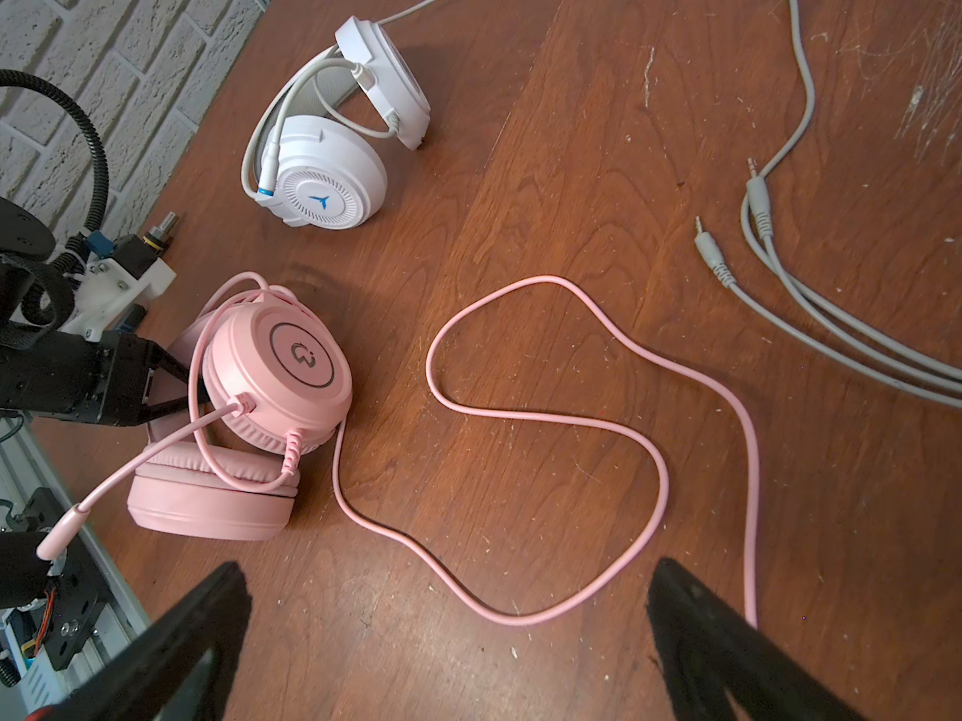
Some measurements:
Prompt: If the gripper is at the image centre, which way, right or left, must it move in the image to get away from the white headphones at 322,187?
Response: Right

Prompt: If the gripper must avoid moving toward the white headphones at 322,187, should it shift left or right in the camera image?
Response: Right

